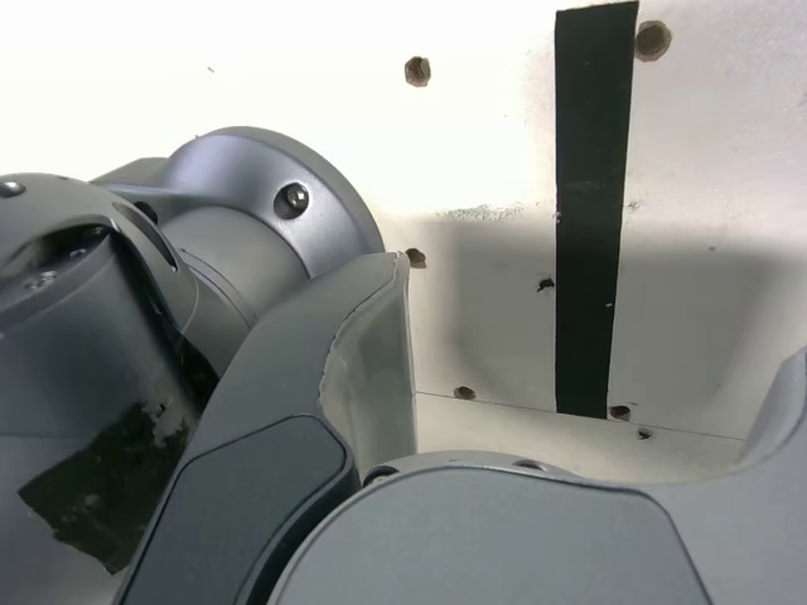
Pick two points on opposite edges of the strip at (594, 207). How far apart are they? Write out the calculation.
True size ~ 2.0 cm
Edges: (556, 205), (622, 210)
Size in pixels = sqrt((622 - 556)**2 + (210 - 205)**2) = 66 px
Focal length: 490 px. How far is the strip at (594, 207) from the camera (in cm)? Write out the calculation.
Distance = focal length * true size / size in pixels = 490 * 2.0 / 66 = 14.8 cm
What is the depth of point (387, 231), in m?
0.19
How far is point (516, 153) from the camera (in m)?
0.15
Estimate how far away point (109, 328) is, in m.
0.11
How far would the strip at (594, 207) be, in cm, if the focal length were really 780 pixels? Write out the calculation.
Distance = focal length * true size / size in pixels = 780 * 2.0 / 66 = 23.6 cm
